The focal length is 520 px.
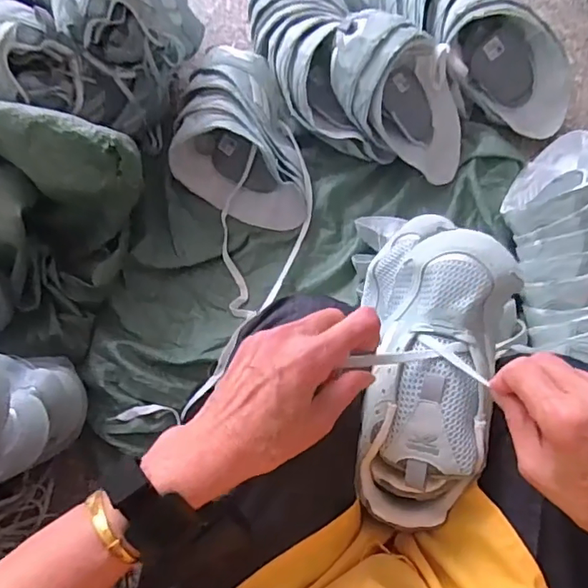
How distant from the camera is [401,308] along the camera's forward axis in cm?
43.8

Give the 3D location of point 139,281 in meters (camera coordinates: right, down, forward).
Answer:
(-0.258, -0.015, 0.917)

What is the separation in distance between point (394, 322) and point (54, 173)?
1.749 feet

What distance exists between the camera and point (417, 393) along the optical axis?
0.372 meters

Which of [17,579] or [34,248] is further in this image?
[34,248]

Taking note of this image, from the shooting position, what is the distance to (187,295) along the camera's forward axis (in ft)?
2.977

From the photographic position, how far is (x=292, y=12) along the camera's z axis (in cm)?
91.5

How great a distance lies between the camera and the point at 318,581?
0.350 metres

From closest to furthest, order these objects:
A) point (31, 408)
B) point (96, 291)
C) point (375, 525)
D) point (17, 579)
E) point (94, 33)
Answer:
point (17, 579), point (375, 525), point (31, 408), point (94, 33), point (96, 291)

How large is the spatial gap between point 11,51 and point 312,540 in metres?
0.715

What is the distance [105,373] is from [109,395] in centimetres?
3.6

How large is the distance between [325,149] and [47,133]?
1.466 feet

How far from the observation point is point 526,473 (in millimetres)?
313

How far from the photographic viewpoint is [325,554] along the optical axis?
36.6 cm

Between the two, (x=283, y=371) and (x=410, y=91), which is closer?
(x=283, y=371)

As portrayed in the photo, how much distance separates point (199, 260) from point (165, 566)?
632 mm

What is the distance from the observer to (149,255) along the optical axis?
3.006ft

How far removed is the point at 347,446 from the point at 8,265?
0.618 m

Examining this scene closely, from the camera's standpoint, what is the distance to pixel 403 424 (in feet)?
1.215

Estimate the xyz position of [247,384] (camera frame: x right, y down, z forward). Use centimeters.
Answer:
(-2.8, 5.7, 32.1)

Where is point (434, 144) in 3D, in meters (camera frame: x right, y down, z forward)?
(0.245, -0.252, 0.917)

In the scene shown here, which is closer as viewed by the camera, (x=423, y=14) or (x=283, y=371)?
(x=283, y=371)

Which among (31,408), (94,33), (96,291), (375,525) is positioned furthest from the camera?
(96,291)
